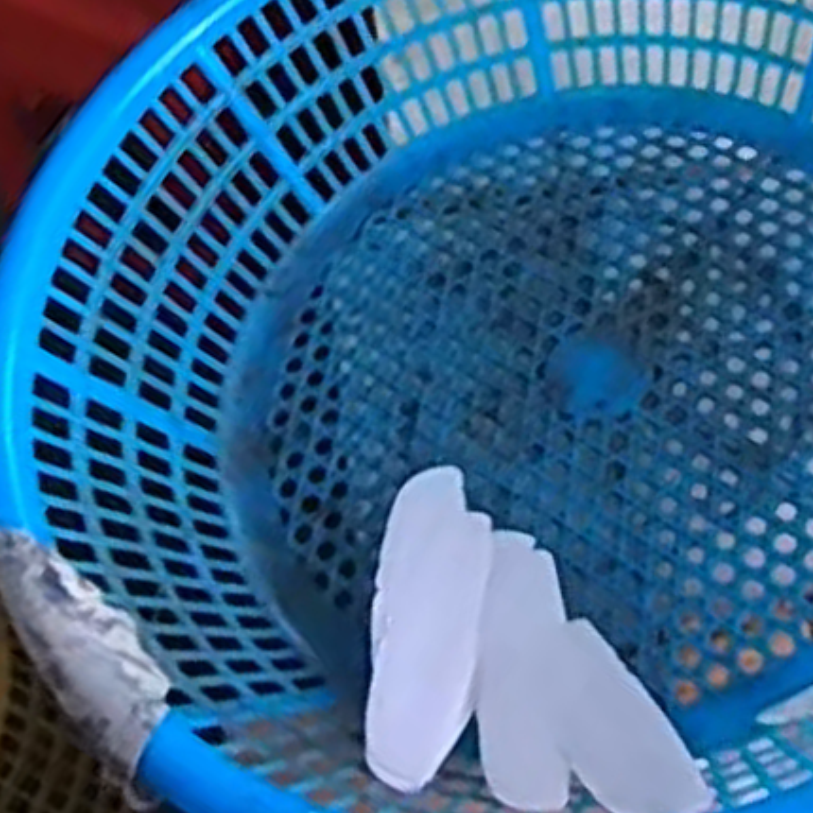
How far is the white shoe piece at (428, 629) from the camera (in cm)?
59.7
